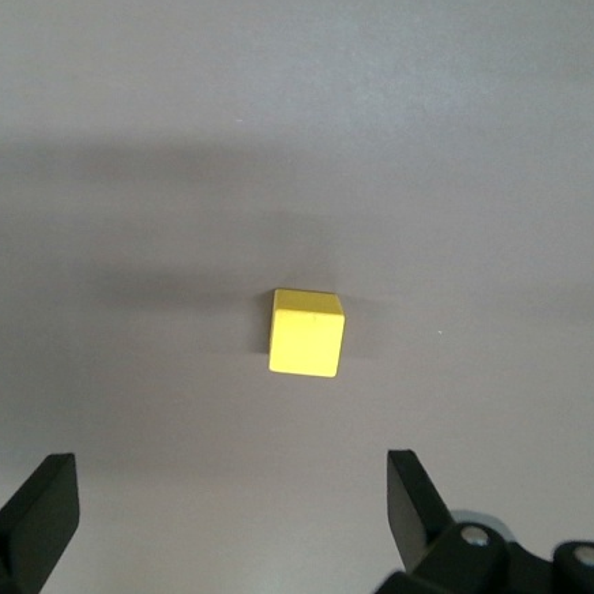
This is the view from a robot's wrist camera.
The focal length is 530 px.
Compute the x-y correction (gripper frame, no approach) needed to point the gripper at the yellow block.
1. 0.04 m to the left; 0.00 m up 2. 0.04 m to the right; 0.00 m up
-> 2
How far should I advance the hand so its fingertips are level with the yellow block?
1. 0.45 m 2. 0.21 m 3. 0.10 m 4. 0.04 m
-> 2
